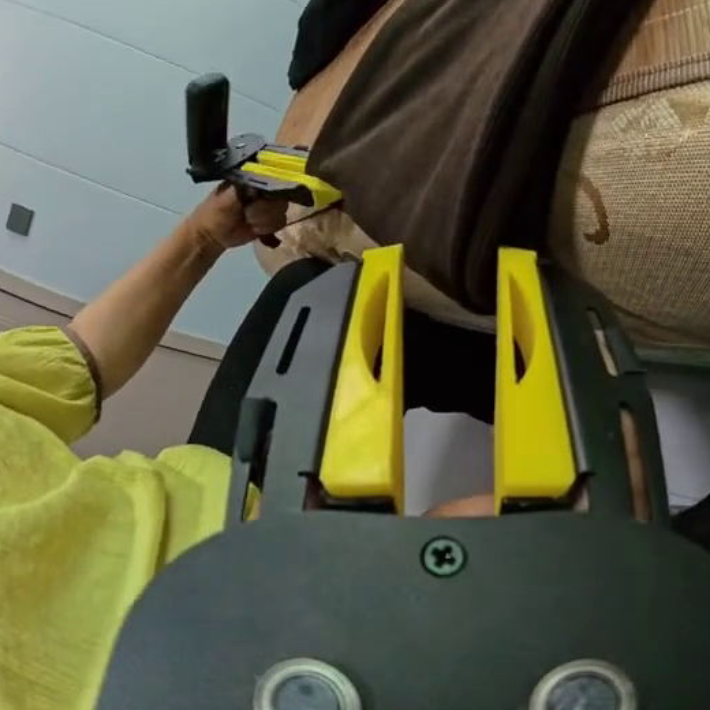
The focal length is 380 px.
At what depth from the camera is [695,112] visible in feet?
0.258

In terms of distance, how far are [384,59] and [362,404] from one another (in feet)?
1.011

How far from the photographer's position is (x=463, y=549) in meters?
0.051

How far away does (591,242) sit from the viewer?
141mm

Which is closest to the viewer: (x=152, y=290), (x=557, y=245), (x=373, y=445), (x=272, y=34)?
(x=373, y=445)

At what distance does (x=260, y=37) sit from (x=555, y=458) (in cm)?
172.4

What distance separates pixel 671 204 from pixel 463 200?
0.091 metres

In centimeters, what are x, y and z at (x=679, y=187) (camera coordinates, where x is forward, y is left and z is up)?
(9.5, -11.8, 5.7)

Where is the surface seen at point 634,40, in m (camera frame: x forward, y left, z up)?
(0.093, -0.115, 0.133)

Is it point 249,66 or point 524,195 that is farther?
point 249,66

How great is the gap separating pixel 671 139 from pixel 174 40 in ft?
5.422

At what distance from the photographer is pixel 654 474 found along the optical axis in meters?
0.055

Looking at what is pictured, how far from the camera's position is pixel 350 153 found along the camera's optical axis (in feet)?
0.945

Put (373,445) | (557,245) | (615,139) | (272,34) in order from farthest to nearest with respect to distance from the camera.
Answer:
(272,34), (557,245), (615,139), (373,445)

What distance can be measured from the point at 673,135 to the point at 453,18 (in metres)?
0.195

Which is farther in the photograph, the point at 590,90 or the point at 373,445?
the point at 590,90

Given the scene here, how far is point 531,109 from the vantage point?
0.405 ft

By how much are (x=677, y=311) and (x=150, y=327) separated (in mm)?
483

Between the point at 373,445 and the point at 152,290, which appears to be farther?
the point at 152,290

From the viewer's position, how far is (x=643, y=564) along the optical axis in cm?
4.2

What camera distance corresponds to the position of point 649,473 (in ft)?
0.183

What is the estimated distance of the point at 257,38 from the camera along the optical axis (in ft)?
3.830

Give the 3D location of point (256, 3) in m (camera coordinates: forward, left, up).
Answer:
(1.122, 0.515, 1.369)
